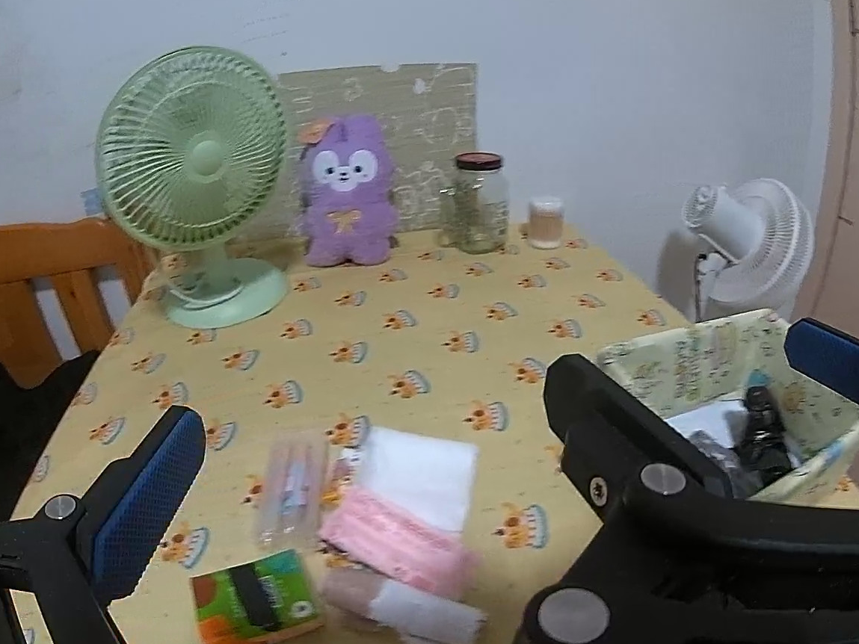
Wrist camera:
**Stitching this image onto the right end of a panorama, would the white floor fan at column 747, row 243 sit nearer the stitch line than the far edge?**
no

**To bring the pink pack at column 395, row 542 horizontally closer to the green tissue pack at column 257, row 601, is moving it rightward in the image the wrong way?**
yes

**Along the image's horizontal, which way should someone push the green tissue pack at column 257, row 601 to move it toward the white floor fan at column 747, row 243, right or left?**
right

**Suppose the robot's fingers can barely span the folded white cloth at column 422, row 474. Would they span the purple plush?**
no

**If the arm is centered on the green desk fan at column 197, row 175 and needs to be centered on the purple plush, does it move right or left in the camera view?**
right

